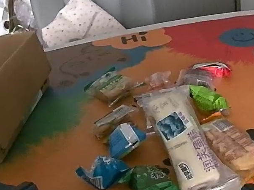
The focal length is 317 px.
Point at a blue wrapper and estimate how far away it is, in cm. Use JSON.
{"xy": [102, 171], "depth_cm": 31.5}
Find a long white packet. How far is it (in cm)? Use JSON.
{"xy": [180, 139], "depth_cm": 31.6}
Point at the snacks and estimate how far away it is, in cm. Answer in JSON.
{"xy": [161, 122], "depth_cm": 33.7}
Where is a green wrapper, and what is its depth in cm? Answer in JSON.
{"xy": [153, 187], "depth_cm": 28.4}
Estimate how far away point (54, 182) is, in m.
0.347
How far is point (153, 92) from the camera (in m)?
0.408
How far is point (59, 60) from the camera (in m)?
0.613
